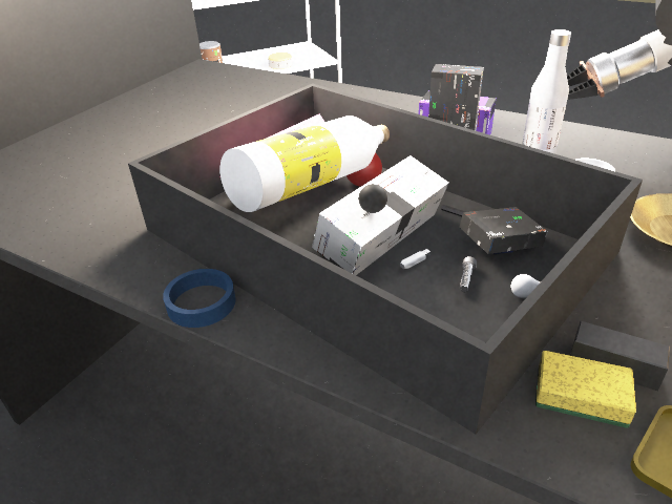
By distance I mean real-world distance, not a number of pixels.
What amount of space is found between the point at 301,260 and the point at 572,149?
2.230 feet

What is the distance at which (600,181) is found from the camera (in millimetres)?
776

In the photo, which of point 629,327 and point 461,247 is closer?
point 629,327

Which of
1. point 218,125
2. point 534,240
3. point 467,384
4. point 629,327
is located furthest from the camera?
point 218,125

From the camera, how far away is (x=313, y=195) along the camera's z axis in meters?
0.971

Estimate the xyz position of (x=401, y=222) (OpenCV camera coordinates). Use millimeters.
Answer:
(93, -42, 801)

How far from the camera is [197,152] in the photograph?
36.20 inches

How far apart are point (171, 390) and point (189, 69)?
85.2 cm

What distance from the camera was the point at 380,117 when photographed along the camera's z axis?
987 millimetres

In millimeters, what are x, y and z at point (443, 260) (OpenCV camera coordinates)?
(155, 13, 813)

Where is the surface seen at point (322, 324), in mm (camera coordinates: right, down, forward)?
(-16, 88, 686)

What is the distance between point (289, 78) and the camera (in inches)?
56.81

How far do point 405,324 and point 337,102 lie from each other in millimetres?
585

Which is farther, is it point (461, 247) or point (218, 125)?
point (218, 125)

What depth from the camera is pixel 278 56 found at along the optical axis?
195.4 cm

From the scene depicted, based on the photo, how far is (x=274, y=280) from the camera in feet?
2.343

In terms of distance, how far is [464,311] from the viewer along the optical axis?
0.728 meters

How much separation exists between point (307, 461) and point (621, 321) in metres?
0.821

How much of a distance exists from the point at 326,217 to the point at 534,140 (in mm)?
454

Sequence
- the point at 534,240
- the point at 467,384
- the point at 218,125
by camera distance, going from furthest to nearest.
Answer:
the point at 218,125, the point at 534,240, the point at 467,384

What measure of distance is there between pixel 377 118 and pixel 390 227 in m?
0.295

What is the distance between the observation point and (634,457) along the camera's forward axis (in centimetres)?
54.6

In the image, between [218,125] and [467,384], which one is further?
[218,125]
